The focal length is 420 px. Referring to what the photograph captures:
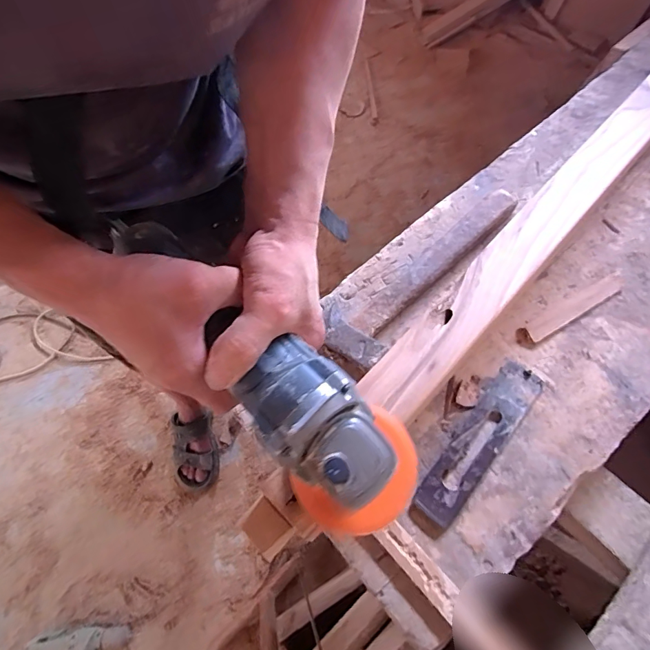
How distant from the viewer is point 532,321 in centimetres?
45.5

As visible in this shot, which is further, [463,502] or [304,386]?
[463,502]

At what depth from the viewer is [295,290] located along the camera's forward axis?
0.272m

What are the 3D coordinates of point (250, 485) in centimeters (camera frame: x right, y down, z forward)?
(-18.4, 39.2, 103.6)

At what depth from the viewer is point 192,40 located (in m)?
0.198

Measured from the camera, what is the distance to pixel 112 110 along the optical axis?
294 mm

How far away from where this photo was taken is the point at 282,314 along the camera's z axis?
0.262 metres

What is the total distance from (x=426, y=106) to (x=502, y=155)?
134.2cm

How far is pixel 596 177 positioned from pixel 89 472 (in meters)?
1.230

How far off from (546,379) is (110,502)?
3.463 feet

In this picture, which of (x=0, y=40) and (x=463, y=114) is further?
(x=463, y=114)

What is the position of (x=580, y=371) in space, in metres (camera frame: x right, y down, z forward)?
(0.254, 0.046, 0.429)

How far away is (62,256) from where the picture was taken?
24.4cm

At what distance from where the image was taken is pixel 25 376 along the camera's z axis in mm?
1201

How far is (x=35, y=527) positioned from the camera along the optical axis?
1037 mm

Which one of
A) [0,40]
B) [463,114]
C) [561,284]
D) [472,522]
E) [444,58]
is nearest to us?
[0,40]

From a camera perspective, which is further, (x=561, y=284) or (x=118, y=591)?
(x=118, y=591)

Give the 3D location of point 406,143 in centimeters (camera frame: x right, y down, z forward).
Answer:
(31.1, -69.7, 160.3)

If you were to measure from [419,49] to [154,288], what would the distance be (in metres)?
2.108

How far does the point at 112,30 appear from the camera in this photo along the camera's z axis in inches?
7.42

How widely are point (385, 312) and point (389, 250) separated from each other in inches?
4.02

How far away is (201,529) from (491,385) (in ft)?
2.803

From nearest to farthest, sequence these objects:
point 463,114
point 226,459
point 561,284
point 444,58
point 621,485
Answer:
point 621,485, point 561,284, point 226,459, point 463,114, point 444,58
